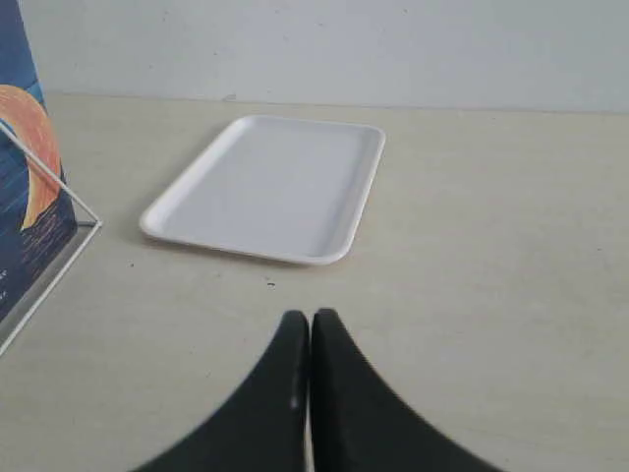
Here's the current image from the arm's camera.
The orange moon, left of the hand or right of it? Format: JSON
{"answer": "left"}
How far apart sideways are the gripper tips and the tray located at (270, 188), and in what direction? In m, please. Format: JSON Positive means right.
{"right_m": -0.038}
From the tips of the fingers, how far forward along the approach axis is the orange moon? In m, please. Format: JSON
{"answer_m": 0.264}
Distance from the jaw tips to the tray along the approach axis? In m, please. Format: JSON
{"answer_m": 0.374}
